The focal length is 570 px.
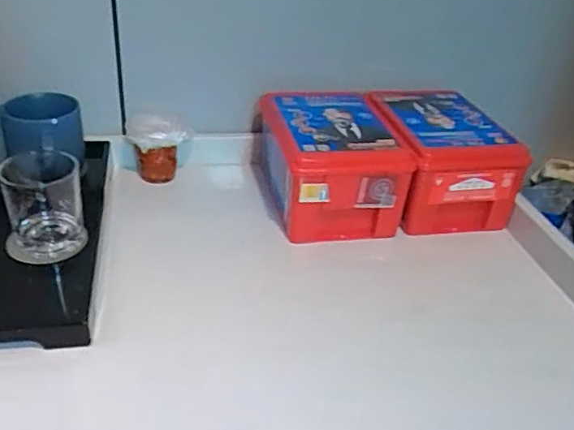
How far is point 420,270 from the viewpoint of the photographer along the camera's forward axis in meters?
0.62

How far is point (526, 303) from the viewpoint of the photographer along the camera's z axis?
1.992 ft

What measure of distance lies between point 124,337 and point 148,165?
0.27 metres

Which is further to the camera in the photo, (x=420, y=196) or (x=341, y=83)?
(x=341, y=83)

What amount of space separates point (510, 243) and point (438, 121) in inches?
7.08

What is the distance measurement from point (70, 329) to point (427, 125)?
1.628 feet

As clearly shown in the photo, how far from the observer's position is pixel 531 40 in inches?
31.43

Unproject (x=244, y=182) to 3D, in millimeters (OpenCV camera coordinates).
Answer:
(-58, -45, 782)

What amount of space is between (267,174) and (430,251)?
0.796 ft

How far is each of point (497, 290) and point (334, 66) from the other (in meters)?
0.42

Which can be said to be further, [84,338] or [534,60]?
[534,60]

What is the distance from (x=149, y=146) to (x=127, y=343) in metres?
0.29

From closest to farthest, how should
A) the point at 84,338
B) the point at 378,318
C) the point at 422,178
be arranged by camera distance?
the point at 84,338 < the point at 378,318 < the point at 422,178

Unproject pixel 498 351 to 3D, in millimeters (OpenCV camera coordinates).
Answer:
(193, 125, 530)

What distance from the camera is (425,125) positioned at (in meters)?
0.73

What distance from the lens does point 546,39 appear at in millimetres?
798

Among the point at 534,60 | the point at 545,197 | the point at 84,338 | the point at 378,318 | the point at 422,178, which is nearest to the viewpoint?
the point at 84,338

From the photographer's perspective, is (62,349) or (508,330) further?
(508,330)

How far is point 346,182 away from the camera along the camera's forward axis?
622mm

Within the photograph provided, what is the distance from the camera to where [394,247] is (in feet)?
2.17

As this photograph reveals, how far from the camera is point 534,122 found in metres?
0.97

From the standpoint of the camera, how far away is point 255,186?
2.542ft

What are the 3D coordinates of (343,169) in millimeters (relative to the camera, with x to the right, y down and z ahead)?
(60, -49, 612)
